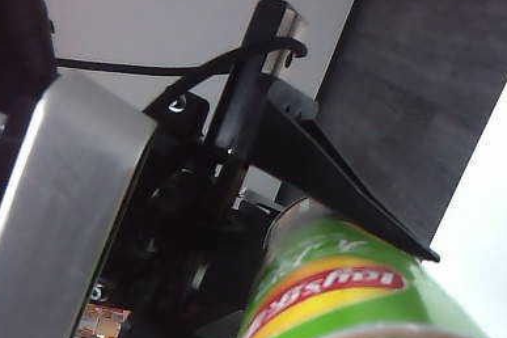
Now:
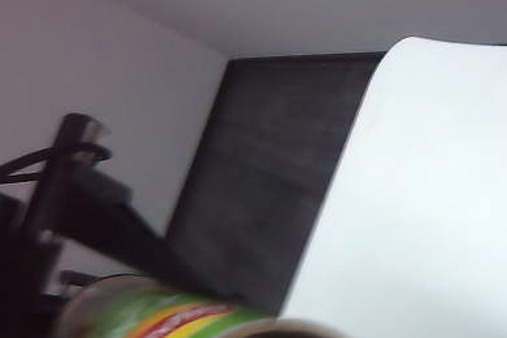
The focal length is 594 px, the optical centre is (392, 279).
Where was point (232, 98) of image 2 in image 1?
[369, 8]
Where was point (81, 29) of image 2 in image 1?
out of view
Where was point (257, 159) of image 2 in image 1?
[390, 73]
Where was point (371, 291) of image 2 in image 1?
out of view
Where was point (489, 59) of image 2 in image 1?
out of view
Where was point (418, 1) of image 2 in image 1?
out of view
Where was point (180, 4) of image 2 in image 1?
out of view
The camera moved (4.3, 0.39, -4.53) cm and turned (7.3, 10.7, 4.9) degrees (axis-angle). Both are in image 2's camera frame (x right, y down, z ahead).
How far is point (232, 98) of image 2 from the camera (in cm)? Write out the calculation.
In image 1: (369, 8)
Lens distortion: small
With the camera's turn undone = (369, 8) rotated by (-7.3, -10.7, -4.9) degrees = (240, 96)
Parallax in x = 240 - 232 = 8 px, too small to triangulate
Estimated depth ~ 297.4 cm
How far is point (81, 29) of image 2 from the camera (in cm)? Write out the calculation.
In image 1: out of view, so can't triangulate
Estimated depth ~ 233.2 cm
